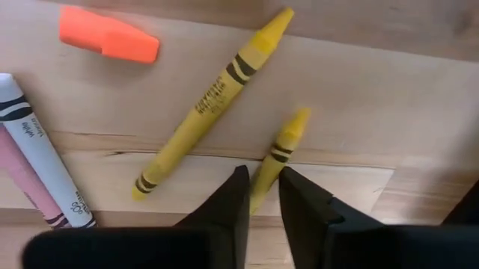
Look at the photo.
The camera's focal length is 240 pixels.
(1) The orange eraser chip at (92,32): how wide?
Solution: 1.1 cm.
